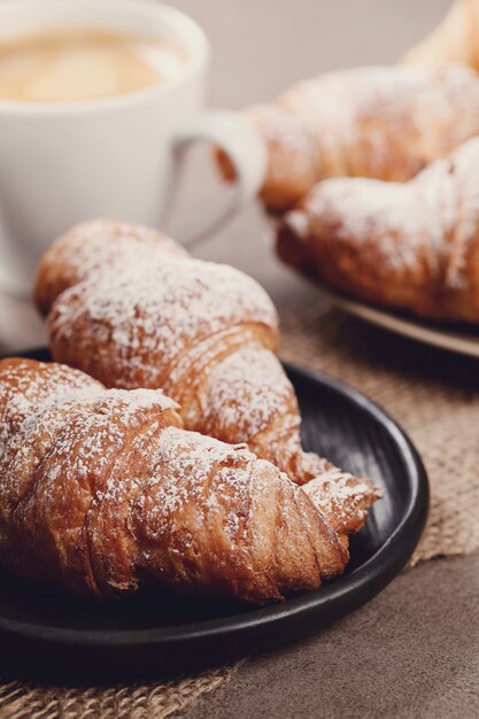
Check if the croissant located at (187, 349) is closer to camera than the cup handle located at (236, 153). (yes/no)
Yes.
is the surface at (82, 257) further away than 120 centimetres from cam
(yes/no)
No.
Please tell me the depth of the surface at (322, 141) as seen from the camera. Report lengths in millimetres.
642 millimetres.
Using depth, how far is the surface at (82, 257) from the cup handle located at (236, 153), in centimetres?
11.1 centimetres.
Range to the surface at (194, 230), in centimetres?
62.8 centimetres.
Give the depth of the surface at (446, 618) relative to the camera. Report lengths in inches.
17.6 inches.
